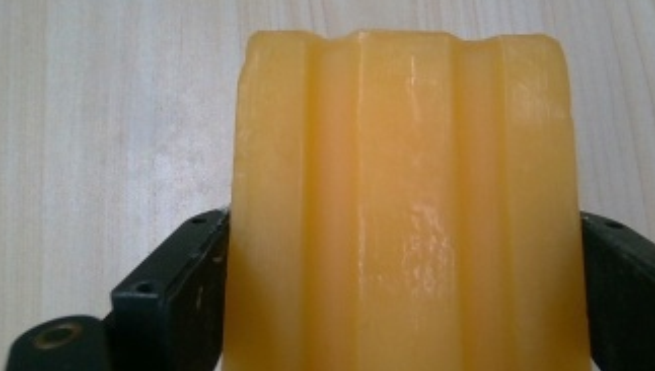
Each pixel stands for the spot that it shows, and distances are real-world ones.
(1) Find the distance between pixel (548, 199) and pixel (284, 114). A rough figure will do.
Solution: 51 mm
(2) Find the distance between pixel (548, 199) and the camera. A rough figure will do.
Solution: 78 mm
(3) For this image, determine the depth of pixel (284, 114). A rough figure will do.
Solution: 84 mm
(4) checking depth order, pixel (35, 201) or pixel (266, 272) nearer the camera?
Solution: pixel (266, 272)
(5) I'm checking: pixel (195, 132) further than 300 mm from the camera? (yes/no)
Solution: no
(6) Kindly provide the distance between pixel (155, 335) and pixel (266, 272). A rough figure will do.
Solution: 21 mm
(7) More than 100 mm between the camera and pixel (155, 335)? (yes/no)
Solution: no
